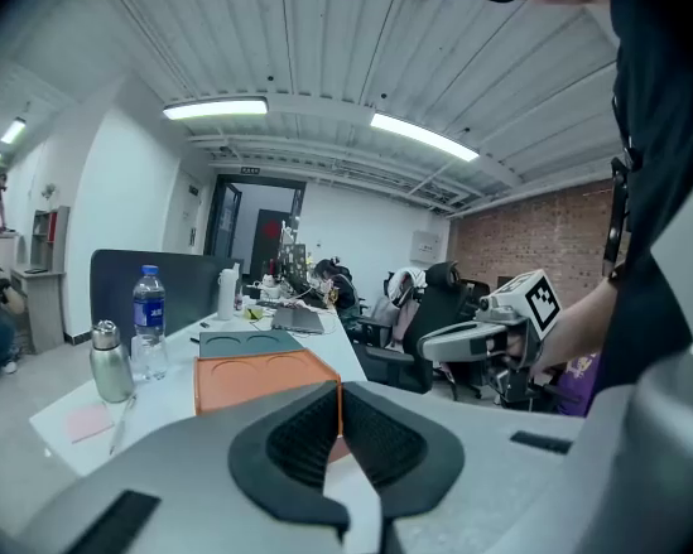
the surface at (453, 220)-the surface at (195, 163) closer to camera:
the surface at (195, 163)
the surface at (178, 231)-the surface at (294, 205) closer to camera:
the surface at (178, 231)
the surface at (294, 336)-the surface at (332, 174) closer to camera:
the surface at (294, 336)
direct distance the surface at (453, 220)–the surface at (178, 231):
17.4 ft
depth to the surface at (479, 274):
9.8 ft
